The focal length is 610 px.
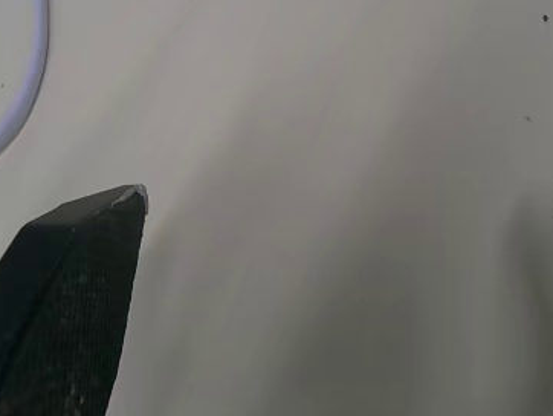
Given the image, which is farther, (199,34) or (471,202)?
(199,34)

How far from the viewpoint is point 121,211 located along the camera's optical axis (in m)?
0.093

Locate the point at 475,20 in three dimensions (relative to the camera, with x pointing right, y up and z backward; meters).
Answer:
(0.048, 0.045, -0.141)

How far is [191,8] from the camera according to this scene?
16.3 cm

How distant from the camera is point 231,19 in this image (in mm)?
158

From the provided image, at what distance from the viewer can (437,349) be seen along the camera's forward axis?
0.119 m

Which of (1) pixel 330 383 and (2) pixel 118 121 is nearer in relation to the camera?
(1) pixel 330 383

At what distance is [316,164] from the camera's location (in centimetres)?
14.0

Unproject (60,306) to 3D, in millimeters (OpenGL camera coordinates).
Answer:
(-25, -11, -71)

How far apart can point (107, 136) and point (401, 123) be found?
0.074m

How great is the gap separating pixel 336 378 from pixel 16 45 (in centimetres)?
13.0

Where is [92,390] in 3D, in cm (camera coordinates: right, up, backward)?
(-2.3, -2.3, -8.0)

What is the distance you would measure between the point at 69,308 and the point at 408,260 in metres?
0.075

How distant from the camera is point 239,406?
0.123 meters

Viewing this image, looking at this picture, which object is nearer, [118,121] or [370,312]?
[370,312]

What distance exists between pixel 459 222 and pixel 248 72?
0.064m

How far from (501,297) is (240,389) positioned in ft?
0.180

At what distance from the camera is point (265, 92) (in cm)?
14.9

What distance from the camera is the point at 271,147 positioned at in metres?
0.144

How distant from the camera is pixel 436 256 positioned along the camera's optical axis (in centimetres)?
12.6

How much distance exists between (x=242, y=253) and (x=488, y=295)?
53 mm
